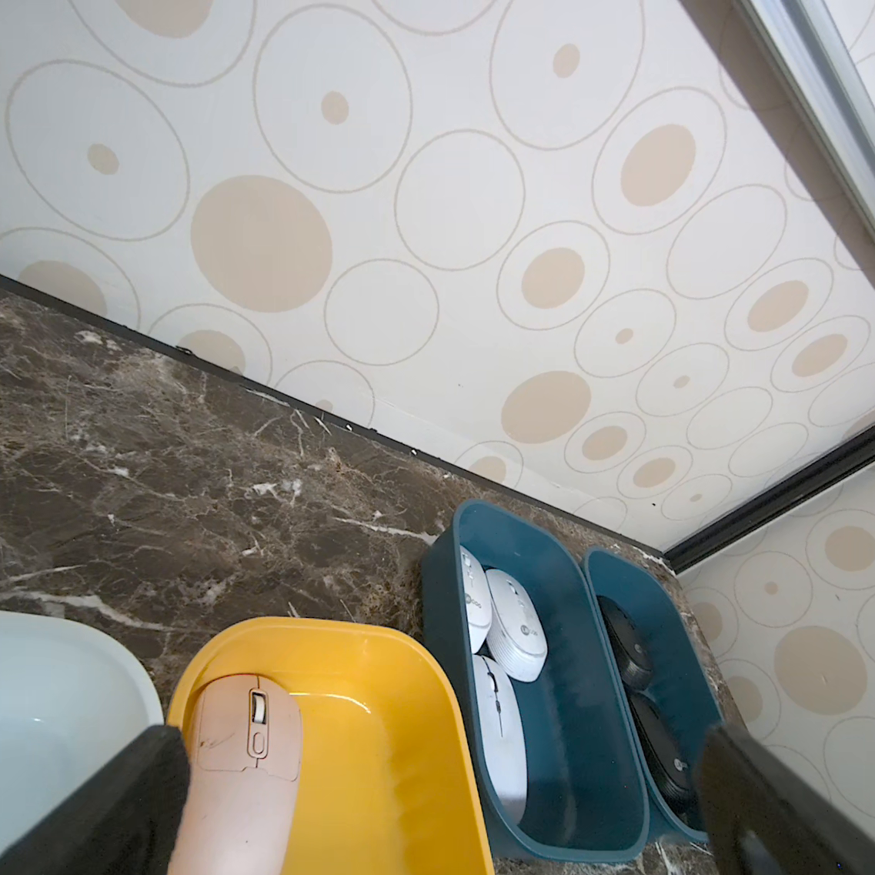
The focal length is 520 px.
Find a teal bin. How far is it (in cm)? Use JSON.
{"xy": [586, 822], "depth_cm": 38.6}
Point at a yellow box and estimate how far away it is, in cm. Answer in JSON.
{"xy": [385, 851], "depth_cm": 30.3}
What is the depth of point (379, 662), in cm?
32.0
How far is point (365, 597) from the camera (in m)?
0.399
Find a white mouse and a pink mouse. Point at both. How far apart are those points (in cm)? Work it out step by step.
White mouse: pixel (482, 620), depth: about 42.4 cm
Pink mouse: pixel (226, 863), depth: about 22.7 cm
Offset in the image plane: about 13.7 cm
Depth offset = 42.4 - 22.7 = 19.7 cm
Distance = sqrt(offset in the image plane^2 + depth offset^2) = sqrt(13.7^2 + 19.7^2) = 24.0 cm
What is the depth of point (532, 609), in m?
0.480
